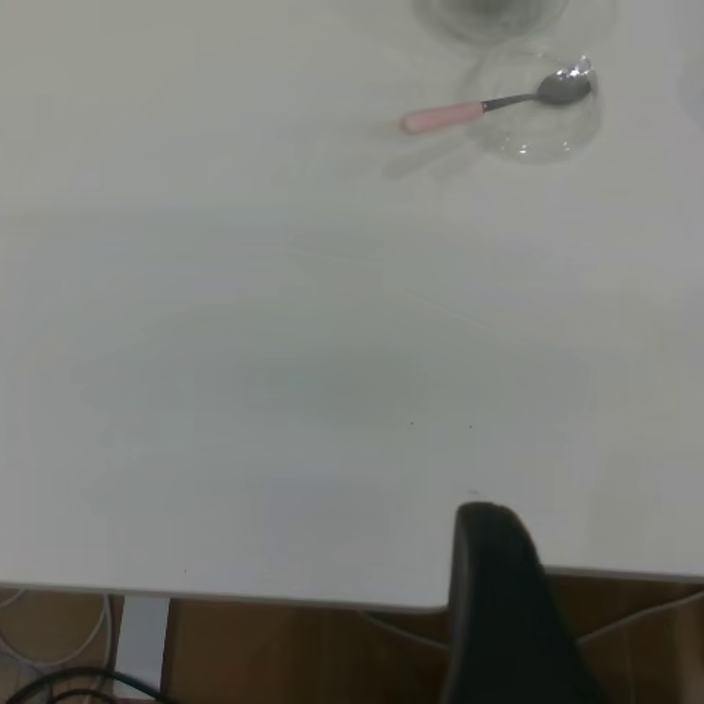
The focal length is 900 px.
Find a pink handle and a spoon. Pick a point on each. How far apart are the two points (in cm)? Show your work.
Pink handle: pixel (415, 123), depth ≈ 56.8 cm
Spoon: pixel (566, 87), depth ≈ 57.7 cm
Difference across the image ≈ 10.0 cm
Depth difference = 57.7 - 56.8 = 0.9 cm
Straight-line distance = √(difference across the image² + depth difference²) = √(10.0² + 0.9²) = 10.0 cm
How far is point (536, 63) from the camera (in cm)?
58.6
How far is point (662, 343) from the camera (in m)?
0.505
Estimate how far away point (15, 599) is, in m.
1.051
